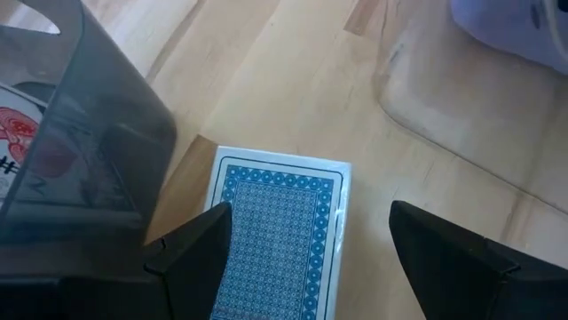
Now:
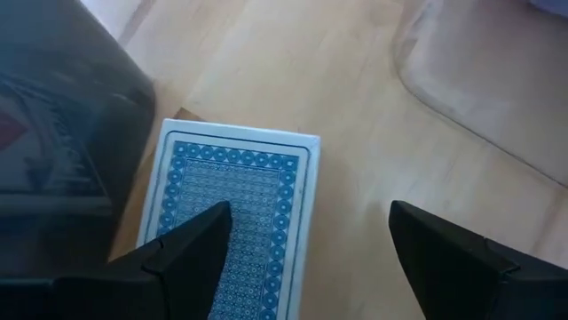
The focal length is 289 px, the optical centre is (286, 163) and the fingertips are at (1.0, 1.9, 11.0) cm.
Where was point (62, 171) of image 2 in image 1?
[104, 189]
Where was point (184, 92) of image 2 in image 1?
[199, 122]
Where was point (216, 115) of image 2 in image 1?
[228, 140]
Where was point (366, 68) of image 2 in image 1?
[351, 97]
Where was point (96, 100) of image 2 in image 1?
[129, 131]
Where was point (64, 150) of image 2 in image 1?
[103, 173]
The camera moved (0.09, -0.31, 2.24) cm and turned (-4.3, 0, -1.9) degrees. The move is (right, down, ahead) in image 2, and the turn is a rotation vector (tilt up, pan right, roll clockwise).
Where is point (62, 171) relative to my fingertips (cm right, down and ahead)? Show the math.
Same point in image 1: (104, 189)
Lens distortion: small
Corrected for the turn = (104, 189) rotated by (4.3, 0, 1.9) degrees = (104, 161)
Disparity in x = 104 - 62 = 42 px
Pixels from centre = 104 - 286 = -182 px
Depth = (focal length * move right - pixels from centre * move ahead) / disparity = (289 * 0.09 - (-182) * 2.24) / 42 = (26.01 - (-407.68)) / 42 = 433.69 / 42 = 10.3 cm
Right of the camera = (x - centre x) * depth / focal length = (62 - 286) * 10.3 / 289 = -8.0 cm
Down from the camera = (y - centre y) * depth / focal length = (171 - 163) * 10.3 / 289 = 0.3 cm
Offset = (right, down, depth) - fingertips = (-8.0, 0.3, 10.3) - (1.0, 1.9, 11.0) = (-9.0, -1.6, -0.7) cm
Would the fingertips close on that exact spot? no
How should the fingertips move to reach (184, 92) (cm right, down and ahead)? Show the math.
Same point in image 1: (199, 122)
Lens distortion: small
Corrected for the turn = (199, 122) rotated by (4.3, 0, 1.9) degrees = (200, 97)
Disparity in x = 200 - 184 = 16 px
Pixels from centre = 200 - 286 = -86 px
Depth = (focal length * move right - pixels from centre * move ahead) / disparity = (289 * 0.09 - (-86) * 2.24) / 16 = (26.01 - (-192.64)) / 16 = 218.65 / 16 = 13.7 cm
Right of the camera = (x - centre x) * depth / focal length = (184 - 286) * 13.7 / 289 = -4.8 cm
Down from the camera = (y - centre y) * depth / focal length = (92 - 163) * 13.7 / 289 = -3.4 cm
Offset = (right, down, depth) - fingertips = (-4.8, -3.4, 13.7) - (1.0, 1.9, 11.0) = (-5.8, -5.3, 2.7) cm
Would the fingertips close on that exact spot? no
